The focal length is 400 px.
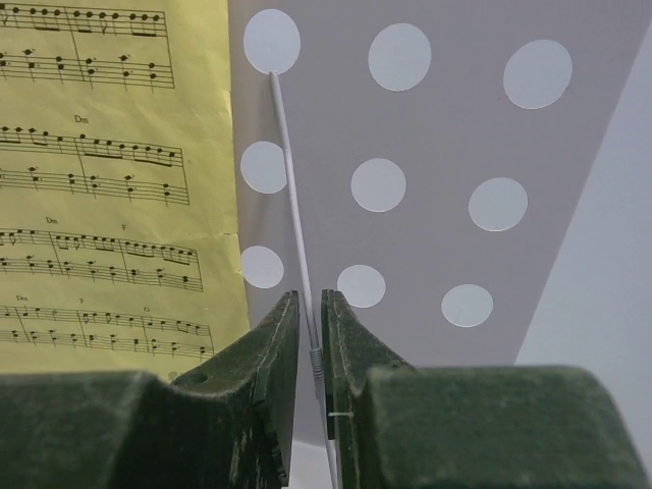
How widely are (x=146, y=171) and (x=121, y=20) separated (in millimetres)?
52

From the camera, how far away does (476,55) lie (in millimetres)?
124

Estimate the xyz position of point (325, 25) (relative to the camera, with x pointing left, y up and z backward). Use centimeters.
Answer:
(0.1, 7.1, -12.8)

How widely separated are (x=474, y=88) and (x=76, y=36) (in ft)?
0.446

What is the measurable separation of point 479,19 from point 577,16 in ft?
0.093

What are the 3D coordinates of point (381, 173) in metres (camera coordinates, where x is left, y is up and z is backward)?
(-0.019, 0.027, -0.144)

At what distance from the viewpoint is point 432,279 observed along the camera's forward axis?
0.157 metres

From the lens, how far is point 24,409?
3.2cm

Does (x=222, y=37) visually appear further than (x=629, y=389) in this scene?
No

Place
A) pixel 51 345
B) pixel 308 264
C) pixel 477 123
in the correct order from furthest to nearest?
pixel 51 345, pixel 308 264, pixel 477 123

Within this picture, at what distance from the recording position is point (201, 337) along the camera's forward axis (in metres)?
0.189

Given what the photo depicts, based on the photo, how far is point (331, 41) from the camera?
0.424 ft

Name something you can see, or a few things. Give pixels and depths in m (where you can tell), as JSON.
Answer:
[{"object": "thin retainer wire", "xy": [292, 184]}, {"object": "lilac music stand", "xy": [439, 122], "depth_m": 0.134}]

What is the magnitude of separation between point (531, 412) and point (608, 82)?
0.441ft

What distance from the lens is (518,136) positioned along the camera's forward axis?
0.433ft

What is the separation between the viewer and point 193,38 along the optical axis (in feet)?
0.435

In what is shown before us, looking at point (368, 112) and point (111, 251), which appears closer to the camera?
point (368, 112)

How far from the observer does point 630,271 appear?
150 millimetres
